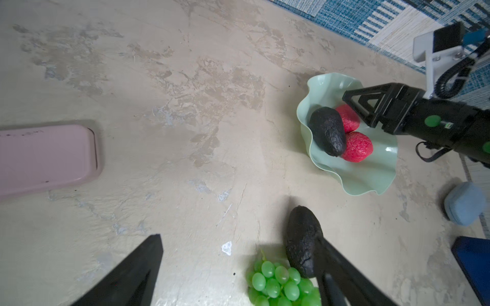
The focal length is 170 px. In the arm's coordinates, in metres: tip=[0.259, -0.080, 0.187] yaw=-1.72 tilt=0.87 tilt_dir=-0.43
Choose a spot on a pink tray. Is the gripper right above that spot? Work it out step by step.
Pink tray: at (48, 158)
Spot straight below the gripper: (196, 228)
Gap right in the image: about -0.174 m
Gap up in the image: about 0.073 m
Image right, in the arm's axes = (cos(yaw), sin(yaw)) = (cos(-1.72), sin(-1.72)) = (-0.149, -0.989)
Image up, in the arm's axes = (-sin(yaw), cos(yaw)) = (0.989, -0.149)
Move = gap right * image right + gap up * image up = -0.174 * (-0.149, -0.989) + 0.073 * (0.989, -0.149) = (0.098, 0.161) m
Target = tip + move = (0.259, -0.080) + (0.098, 0.161) = (0.357, 0.081) m
Length of the move = sqrt(0.098^2 + 0.161^2) = 0.188 m
Lined up (within 0.02 m)? 0.188 >= 0.02, so no
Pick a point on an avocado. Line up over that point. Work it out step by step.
Avocado: at (328, 130)
Spot straight below the gripper: (196, 228)
Gap right in the image: about 0.223 m
Gap up in the image: about 0.151 m
Image right, in the arm's axes = (cos(yaw), sin(yaw)) = (cos(-1.72), sin(-1.72)) = (-0.149, -0.989)
Image up, in the arm's axes = (-sin(yaw), cos(yaw)) = (0.989, -0.149)
Move = gap right * image right + gap up * image up = 0.223 * (-0.149, -0.989) + 0.151 * (0.989, -0.149) = (0.116, -0.243) m
Target = tip + move = (0.259, -0.080) + (0.116, -0.243) = (0.375, -0.323) m
Length of the move = sqrt(0.116^2 + (-0.243)^2) = 0.269 m
Lined up to begin with (within 0.02 m)? 0.269 >= 0.02, so no
